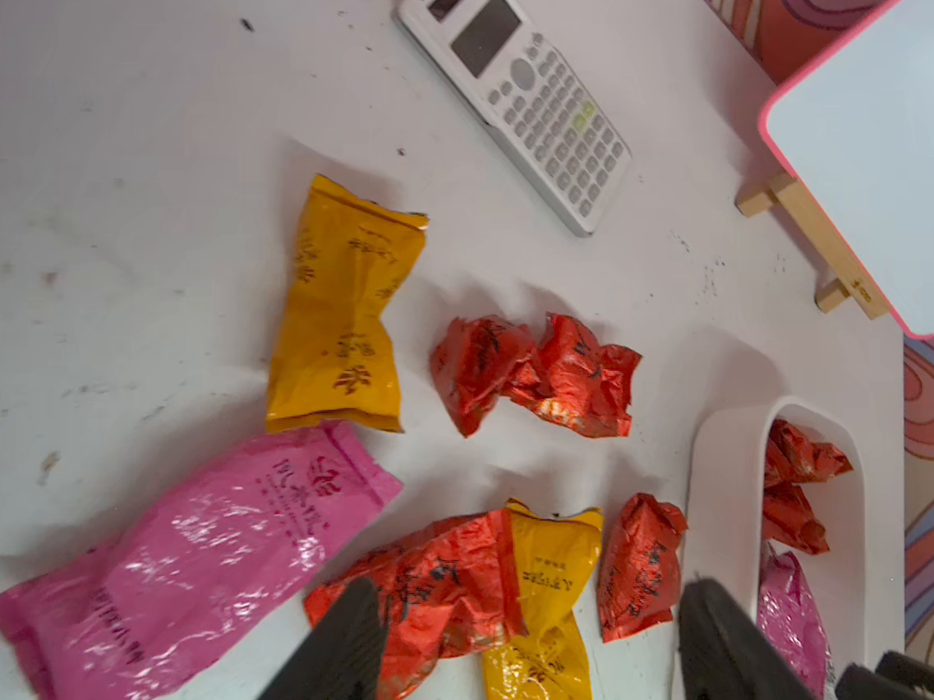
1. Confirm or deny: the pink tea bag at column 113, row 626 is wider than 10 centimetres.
nope
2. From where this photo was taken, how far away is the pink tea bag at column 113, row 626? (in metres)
0.180 metres
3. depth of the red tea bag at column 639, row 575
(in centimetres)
32.5 centimetres
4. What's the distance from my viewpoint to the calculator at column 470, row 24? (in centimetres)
32.2 centimetres
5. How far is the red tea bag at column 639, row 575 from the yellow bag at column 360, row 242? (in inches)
9.5 inches
